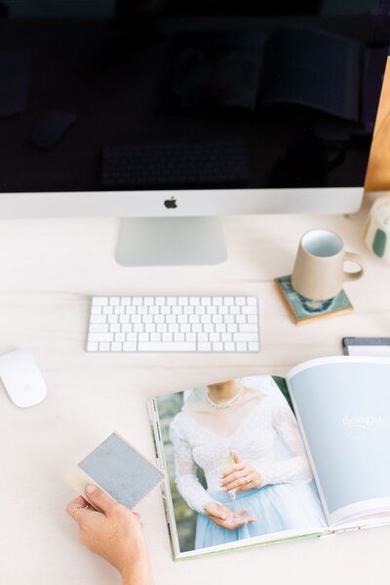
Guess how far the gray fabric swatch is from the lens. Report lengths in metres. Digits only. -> 1.28
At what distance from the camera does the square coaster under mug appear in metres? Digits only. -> 1.48
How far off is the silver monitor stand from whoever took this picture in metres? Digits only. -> 1.59
